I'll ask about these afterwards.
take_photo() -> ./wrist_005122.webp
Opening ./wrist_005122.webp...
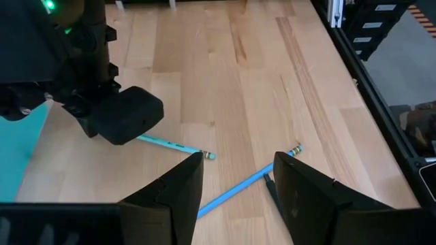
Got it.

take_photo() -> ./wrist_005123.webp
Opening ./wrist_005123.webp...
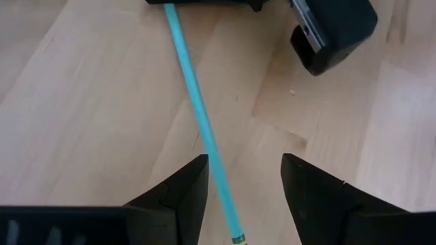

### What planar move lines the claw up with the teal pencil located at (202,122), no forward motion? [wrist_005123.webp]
Left 2.2 centimetres, up 0.8 centimetres.

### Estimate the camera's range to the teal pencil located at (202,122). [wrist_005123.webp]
Roughly 14.4 centimetres.

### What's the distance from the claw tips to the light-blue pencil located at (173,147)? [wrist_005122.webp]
Roughly 19.4 centimetres.

